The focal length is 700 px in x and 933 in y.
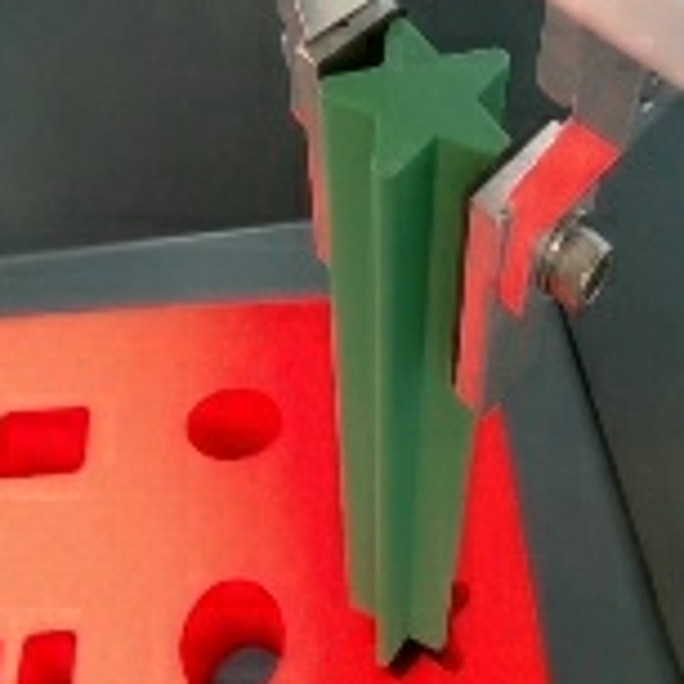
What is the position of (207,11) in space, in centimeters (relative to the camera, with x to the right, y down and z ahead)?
(-6.2, -11.6, 34.5)

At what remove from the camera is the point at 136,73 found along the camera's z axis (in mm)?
355

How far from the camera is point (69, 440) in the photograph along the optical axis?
294 millimetres

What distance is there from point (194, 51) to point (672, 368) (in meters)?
0.26

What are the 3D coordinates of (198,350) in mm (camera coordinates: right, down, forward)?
(-60, 3, 300)

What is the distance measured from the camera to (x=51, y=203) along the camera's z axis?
38.1 centimetres

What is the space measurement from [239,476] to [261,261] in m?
0.14

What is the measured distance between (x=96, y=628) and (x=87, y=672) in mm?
12

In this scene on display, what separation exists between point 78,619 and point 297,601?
76mm

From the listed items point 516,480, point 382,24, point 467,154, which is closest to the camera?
point 467,154

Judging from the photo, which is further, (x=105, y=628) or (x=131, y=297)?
(x=131, y=297)

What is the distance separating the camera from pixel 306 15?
0.444 feet

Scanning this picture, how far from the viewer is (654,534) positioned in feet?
0.99

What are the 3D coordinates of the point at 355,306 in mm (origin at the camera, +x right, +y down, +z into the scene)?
(3, -5, 146)

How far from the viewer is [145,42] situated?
34.8 cm

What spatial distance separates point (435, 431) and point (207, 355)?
15.7 centimetres

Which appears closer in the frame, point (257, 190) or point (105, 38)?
point (105, 38)

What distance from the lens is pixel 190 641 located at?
0.25m

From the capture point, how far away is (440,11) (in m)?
0.36

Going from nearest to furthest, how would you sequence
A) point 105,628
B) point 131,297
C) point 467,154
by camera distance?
1. point 467,154
2. point 105,628
3. point 131,297

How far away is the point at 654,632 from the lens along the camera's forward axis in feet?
0.95

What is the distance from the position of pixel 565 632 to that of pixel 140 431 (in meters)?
0.19

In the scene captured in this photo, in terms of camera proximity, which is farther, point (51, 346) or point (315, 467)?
point (51, 346)
